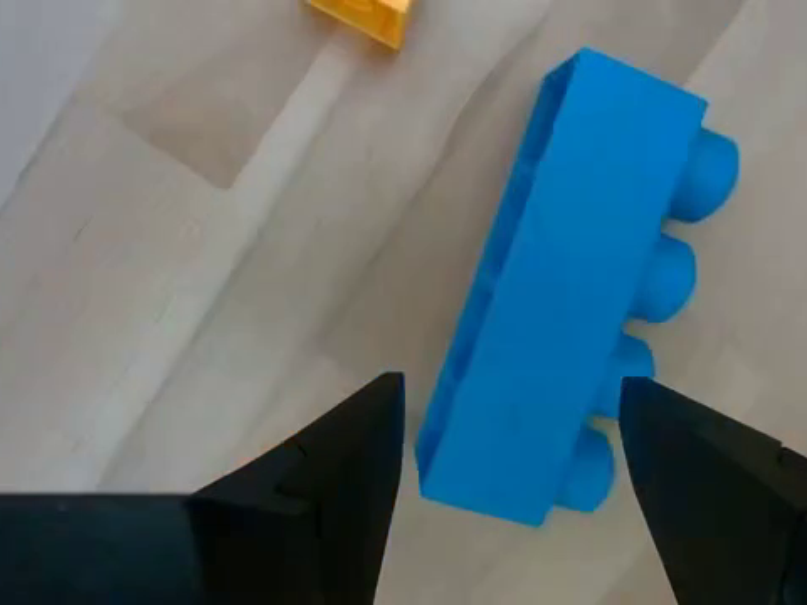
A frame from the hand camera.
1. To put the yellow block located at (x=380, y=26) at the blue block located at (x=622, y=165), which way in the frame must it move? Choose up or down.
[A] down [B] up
A
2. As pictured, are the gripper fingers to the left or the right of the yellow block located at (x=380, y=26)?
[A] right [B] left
A
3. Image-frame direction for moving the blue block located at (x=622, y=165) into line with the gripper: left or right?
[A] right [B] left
B
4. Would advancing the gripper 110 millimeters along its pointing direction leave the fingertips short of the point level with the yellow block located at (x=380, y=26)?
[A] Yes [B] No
B
